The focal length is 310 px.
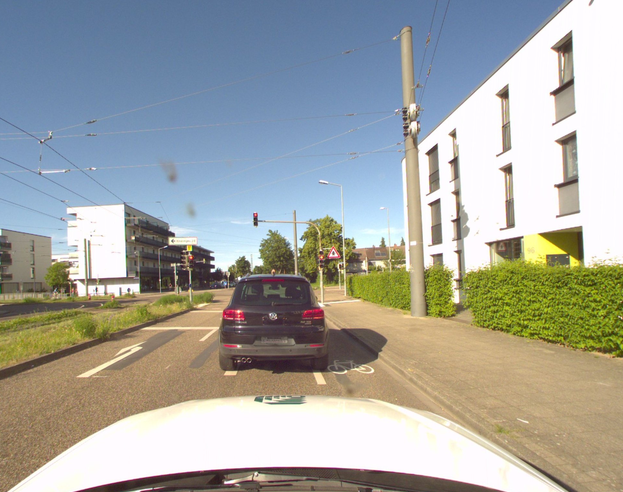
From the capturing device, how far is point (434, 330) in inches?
326

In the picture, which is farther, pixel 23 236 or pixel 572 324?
pixel 23 236

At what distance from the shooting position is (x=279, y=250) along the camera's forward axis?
218 feet

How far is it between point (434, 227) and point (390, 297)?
5.88 metres

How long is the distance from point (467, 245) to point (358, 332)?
9220mm

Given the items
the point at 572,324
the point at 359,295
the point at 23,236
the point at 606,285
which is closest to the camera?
the point at 606,285

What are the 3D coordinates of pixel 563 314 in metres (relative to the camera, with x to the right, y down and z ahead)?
(4.62, 1.28, 6.30)

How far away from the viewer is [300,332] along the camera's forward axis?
4.68m

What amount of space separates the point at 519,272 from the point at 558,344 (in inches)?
60.6

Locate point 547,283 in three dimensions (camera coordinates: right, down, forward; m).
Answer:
(4.49, 0.76, 6.58)

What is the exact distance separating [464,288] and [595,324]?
3.55 meters

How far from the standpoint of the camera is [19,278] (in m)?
55.9

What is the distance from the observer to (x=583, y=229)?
983 cm

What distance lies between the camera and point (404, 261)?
2506 inches

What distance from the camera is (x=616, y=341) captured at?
538 centimetres

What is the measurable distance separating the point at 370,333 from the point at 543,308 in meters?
3.48

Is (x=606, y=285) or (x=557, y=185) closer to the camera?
(x=606, y=285)

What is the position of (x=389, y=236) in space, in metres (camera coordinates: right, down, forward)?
(7.52, -0.85, 32.67)

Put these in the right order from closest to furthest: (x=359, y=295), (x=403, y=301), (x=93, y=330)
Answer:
(x=93, y=330) < (x=403, y=301) < (x=359, y=295)

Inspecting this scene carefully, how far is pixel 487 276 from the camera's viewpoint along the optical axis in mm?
8178

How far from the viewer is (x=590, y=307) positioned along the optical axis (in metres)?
5.81

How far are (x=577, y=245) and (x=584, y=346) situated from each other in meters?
6.82

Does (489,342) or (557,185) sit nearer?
(489,342)
